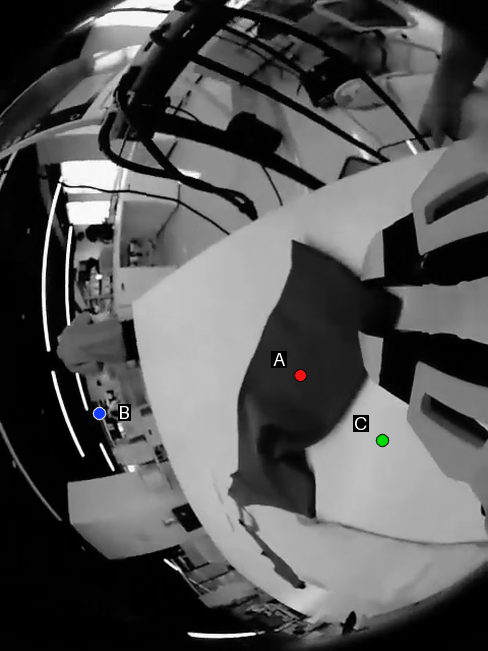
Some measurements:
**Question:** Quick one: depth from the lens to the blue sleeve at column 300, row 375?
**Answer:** approximately 154 mm

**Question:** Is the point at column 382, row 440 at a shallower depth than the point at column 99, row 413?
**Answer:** yes

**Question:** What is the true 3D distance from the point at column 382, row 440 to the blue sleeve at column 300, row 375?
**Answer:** approximately 80 mm

